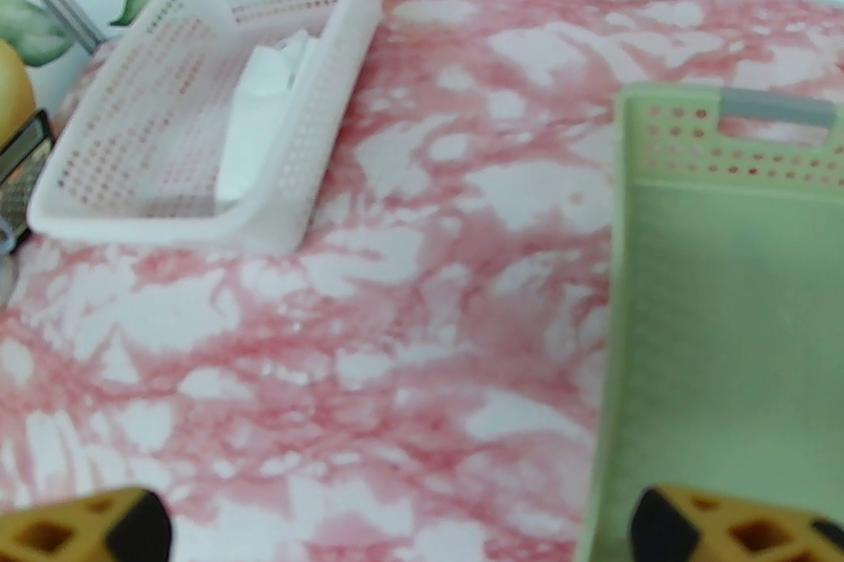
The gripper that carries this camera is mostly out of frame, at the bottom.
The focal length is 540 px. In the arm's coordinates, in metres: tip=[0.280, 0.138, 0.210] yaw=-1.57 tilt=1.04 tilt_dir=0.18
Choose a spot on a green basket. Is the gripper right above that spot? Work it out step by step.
Green basket: pixel (780, 341)
Spot straight below the gripper: (518, 541)
Error right in the picture ≈ 0.172 m
Error up in the picture ≈ 0.088 m
Picture right, in the arm's axes = (cos(yaw), sin(yaw)) = (cos(-1.57), sin(-1.57)) = (0.001, -1.000)
Picture up, in the arm's axes = (-sin(yaw), cos(yaw)) = (1.000, 0.001)
Move = error right × picture right + error up × picture up = 0.172 × (0.001, -1.000) + 0.088 × (1.000, 0.001) = (0.088, -0.172) m
New position = tip + move = (0.280, 0.138) + (0.088, -0.172) = (0.368, -0.034) m
Length of the move = √(0.088² + (-0.172)²) = 0.193 m
Lined up (within 0.02 m)? 0.193 ≥ 0.02, so no
